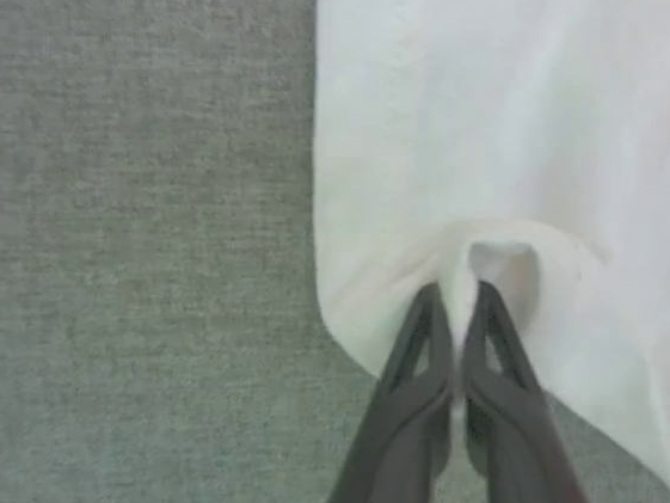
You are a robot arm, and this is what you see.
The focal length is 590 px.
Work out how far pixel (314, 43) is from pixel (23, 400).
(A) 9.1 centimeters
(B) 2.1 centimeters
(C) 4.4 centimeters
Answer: A
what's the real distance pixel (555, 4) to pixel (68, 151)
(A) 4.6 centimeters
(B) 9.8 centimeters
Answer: B
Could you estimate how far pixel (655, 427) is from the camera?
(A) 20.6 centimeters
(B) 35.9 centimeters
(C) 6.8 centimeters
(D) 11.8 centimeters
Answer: D
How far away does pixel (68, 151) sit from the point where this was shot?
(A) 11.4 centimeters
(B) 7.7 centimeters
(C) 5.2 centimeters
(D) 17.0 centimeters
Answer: A
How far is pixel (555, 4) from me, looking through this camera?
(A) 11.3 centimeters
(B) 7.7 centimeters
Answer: A
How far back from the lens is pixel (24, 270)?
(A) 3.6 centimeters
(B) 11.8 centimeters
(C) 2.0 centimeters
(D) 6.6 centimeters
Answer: B
